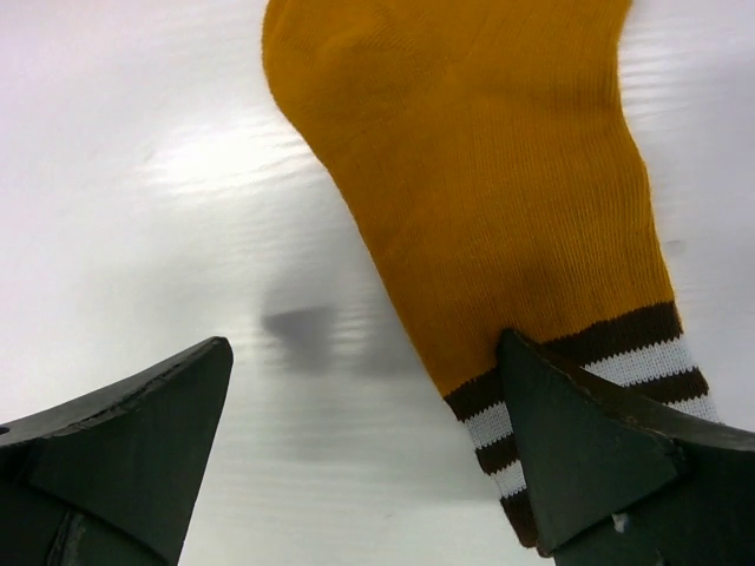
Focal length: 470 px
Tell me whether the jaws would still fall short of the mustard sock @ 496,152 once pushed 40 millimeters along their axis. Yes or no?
no

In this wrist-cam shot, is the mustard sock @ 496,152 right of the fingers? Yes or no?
yes

